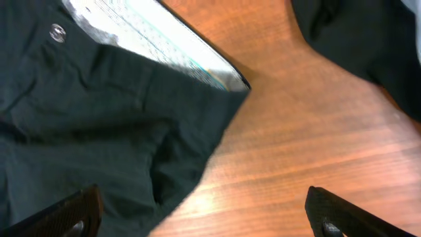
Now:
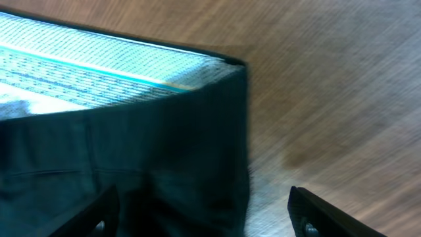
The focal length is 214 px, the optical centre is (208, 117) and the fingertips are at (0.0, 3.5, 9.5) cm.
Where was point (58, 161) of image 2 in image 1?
[124, 81]
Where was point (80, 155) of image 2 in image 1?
[141, 84]
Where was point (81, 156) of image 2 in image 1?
[141, 85]
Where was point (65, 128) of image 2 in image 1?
[138, 65]
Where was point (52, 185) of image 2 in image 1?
[115, 93]
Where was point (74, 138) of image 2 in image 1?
[142, 74]
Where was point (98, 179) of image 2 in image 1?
[144, 104]
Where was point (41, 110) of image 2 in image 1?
[125, 46]
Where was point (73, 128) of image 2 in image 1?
[143, 68]
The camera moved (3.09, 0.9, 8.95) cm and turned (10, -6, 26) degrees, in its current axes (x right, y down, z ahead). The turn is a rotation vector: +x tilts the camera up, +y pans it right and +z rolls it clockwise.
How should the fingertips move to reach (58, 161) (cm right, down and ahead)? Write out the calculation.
Match in image 1: (124, 81)
Lens distortion: small
Corrected for the turn = (124, 81) rotated by (-10, 6, -26) degrees = (149, 152)
Disparity in x = 149 - 58 = 91 px
Pixels from centre = 149 - 208 = -59 px
Depth = (focal length * move right - pixels from centre * move ahead) / disparity = (214 * 3.09 - (-59) * 8.95) / 91 = (661.26 - (-528.05)) / 91 = 1189.31 / 91 = 13.1 cm
Right of the camera = (x - centre x) * depth / focal length = (58 - 208) * 13.1 / 214 = -9.2 cm
Down from the camera = (y - centre y) * depth / focal length = (161 - 117) * 13.1 / 214 = 2.7 cm
From the fingertips = (right, down, depth) - fingertips = (-9.2, 2.7, 13.1) - (0.0, 3.5, 9.5) = (-9.2, -0.8, 3.6) cm
If I closed now, would that point be between the fingertips? no
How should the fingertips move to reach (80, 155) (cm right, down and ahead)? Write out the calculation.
Match in image 1: (141, 84)
Lens distortion: small
Corrected for the turn = (141, 84) rotated by (-10, 6, -26) degrees = (165, 148)
Disparity in x = 165 - 80 = 85 px
Pixels from centre = 165 - 208 = -43 px
Depth = (focal length * move right - pixels from centre * move ahead) / disparity = (214 * 3.09 - (-43) * 8.95) / 85 = (661.26 - (-384.85)) / 85 = 1046.11 / 85 = 12.3 cm
Right of the camera = (x - centre x) * depth / focal length = (80 - 208) * 12.3 / 214 = -7.4 cm
Down from the camera = (y - centre y) * depth / focal length = (155 - 117) * 12.3 / 214 = 2.2 cm
From the fingertips = (right, down, depth) - fingertips = (-7.4, 2.2, 12.3) - (0.0, 3.5, 9.5) = (-7.4, -1.3, 2.8) cm
If I closed now, would that point be between the fingertips? no
